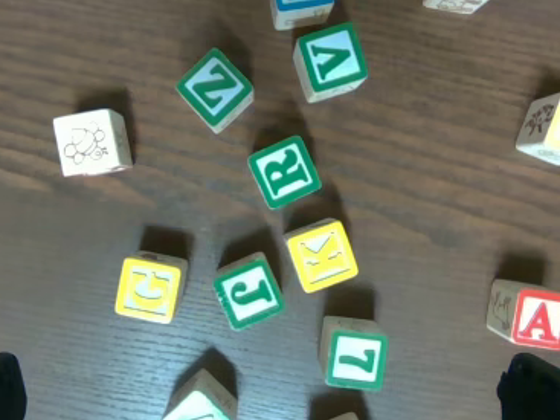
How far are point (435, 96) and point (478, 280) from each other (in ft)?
0.357

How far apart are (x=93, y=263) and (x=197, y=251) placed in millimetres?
60

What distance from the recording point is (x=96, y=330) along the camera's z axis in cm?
28.3

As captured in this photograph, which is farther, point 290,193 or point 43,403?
point 43,403

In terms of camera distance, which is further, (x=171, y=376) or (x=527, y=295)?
(x=171, y=376)

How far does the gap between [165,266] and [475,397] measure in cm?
19.7

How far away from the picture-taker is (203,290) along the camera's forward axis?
0.935ft

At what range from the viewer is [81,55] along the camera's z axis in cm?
27.6

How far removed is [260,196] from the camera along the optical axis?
0.285 m

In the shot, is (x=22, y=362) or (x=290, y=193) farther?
(x=22, y=362)

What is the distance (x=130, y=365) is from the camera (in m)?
0.285

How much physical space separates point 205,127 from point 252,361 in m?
0.138

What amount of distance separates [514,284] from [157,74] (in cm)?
23.1

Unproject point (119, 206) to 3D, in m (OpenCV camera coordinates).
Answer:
(-0.092, -0.002, 0.280)

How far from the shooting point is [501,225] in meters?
0.293

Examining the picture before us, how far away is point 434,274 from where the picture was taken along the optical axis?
0.292 metres

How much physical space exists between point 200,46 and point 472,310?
219 mm

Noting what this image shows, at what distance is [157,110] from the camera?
28.0cm

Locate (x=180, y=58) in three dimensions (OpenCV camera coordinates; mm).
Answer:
(-57, -86, 279)

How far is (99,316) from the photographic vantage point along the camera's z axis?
282mm

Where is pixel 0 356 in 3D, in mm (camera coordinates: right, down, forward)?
(-52, 27, 89)
